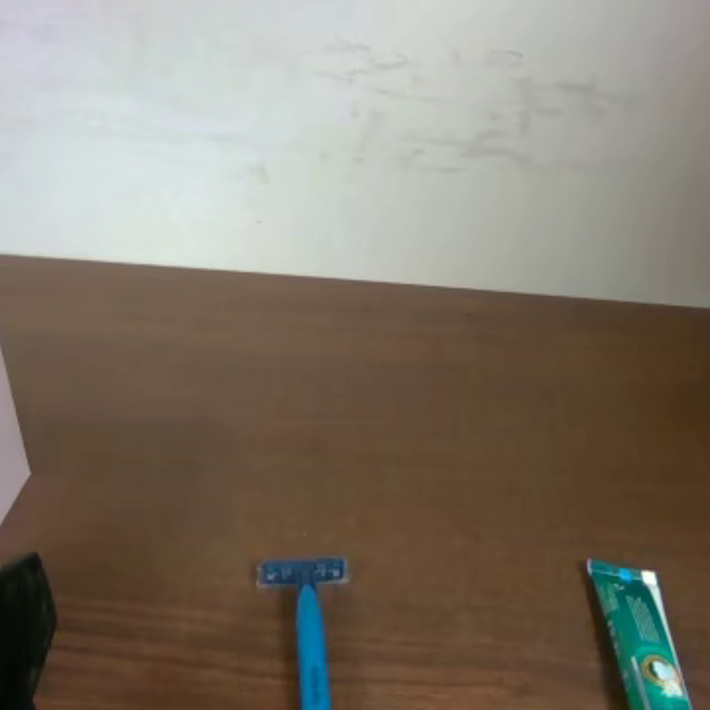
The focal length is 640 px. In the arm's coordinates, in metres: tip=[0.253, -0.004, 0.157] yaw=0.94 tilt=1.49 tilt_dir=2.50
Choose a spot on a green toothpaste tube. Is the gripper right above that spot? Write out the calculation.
Green toothpaste tube: pixel (638, 632)
Spot straight below the gripper: below the image
Offset right in the image: about 0.134 m
Offset up in the image: about 0.119 m
Image right, in the arm's axes = (cos(yaw), sin(yaw)) = (cos(0.94), sin(0.94)) = (0.590, 0.808)
Image up, in the arm's axes = (-sin(yaw), cos(yaw)) = (-0.808, 0.590)
Move = offset right * image right + offset up * image up = 0.134 * (0.590, 0.808) + 0.119 * (-0.808, 0.590) = (-0.017, 0.178) m
Goal = tip + move = (0.253, -0.004) + (-0.017, 0.178) = (0.236, 0.174) m
Distance to move = sqrt((-0.017)^2 + 0.178^2) = 0.179 m
Lined up (within 0.02 m)? 0.179 >= 0.02, so no
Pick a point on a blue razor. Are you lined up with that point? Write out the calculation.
Blue razor: pixel (308, 622)
Spot straight below the gripper: below the image
Offset right in the image: about -0.010 m
Offset up in the image: about 0.114 m
Image right, in the arm's axes = (cos(yaw), sin(yaw)) = (cos(0.94), sin(0.94)) = (0.590, 0.808)
Image up, in the arm's axes = (-sin(yaw), cos(yaw)) = (-0.808, 0.590)
Move = offset right * image right + offset up * image up = -0.010 * (0.590, 0.808) + 0.114 * (-0.808, 0.590) = (-0.098, 0.059) m
Goal = tip + move = (0.253, -0.004) + (-0.098, 0.059) = (0.155, 0.055) m
Distance to move = sqrt((-0.098)^2 + 0.059^2) = 0.114 m
Lined up (within 0.02 m)? 0.114 >= 0.02, so no
